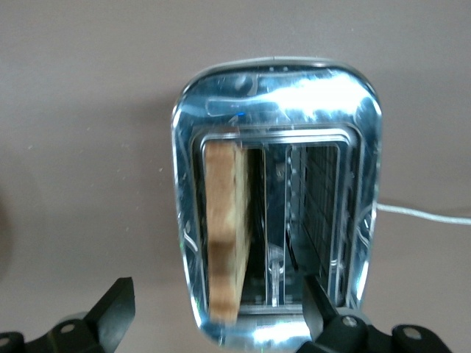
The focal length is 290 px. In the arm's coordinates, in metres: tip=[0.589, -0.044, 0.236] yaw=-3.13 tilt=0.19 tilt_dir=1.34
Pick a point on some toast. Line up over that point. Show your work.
Toast: at (224, 235)
Going straight down, the gripper lands at: (221, 263)
Error right in the picture ≈ 0.002 m
Error up in the picture ≈ 0.019 m
Picture right, in the arm's axes = (cos(yaw), sin(yaw)) = (cos(-3.13), sin(-3.13)) = (-1.000, -0.012)
Picture up, in the arm's axes = (-sin(yaw), cos(yaw)) = (0.012, -1.000)
Move = error right × picture right + error up × picture up = 0.002 × (-1.000, -0.012) + 0.019 × (0.012, -1.000) = (-0.002, -0.019) m
Target = tip + move = (0.589, -0.044) + (-0.002, -0.019) = (0.587, -0.063) m
Length of the move = √((-0.002)² + (-0.019)²) = 0.019 m
Lined up to begin with (within 0.02 m)? 0.019 < 0.02, so yes
